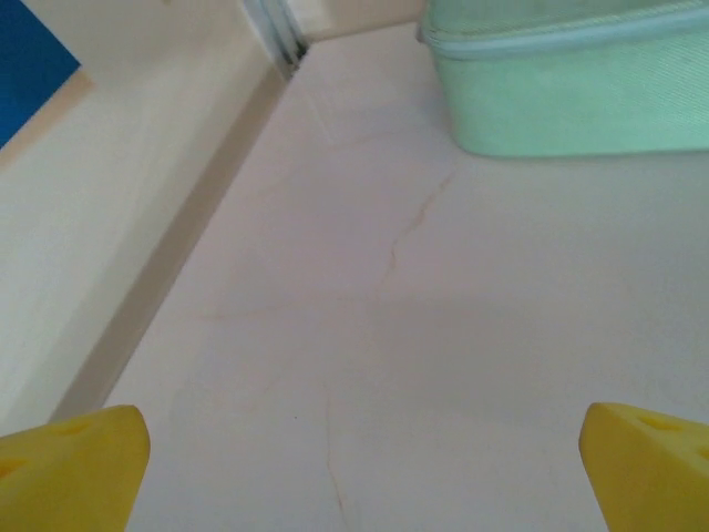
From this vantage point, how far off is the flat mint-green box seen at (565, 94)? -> About 23.3 centimeters from the camera.
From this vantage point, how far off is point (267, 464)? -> About 23.3 centimeters from the camera.
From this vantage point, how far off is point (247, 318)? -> About 29.8 centimeters from the camera.
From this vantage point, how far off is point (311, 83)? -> About 45.1 centimeters from the camera.
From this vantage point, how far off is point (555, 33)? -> About 20.8 centimeters from the camera.
